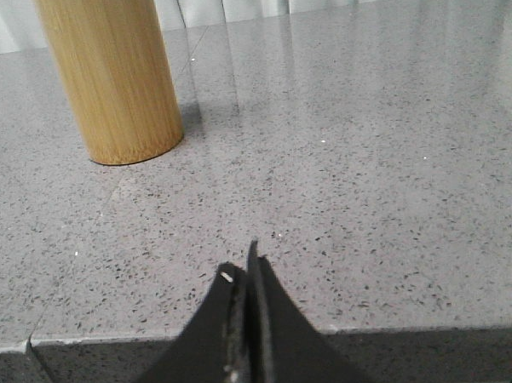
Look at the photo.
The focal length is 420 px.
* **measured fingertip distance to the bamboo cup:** 21.9cm
